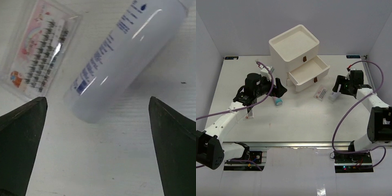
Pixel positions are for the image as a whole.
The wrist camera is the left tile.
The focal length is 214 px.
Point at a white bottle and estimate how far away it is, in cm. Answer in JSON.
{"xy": [133, 41], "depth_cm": 16.9}
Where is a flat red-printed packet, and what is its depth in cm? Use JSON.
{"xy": [38, 49], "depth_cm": 24.0}
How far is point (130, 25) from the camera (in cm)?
16.8
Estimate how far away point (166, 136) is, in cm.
10.8
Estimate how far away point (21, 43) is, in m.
0.245
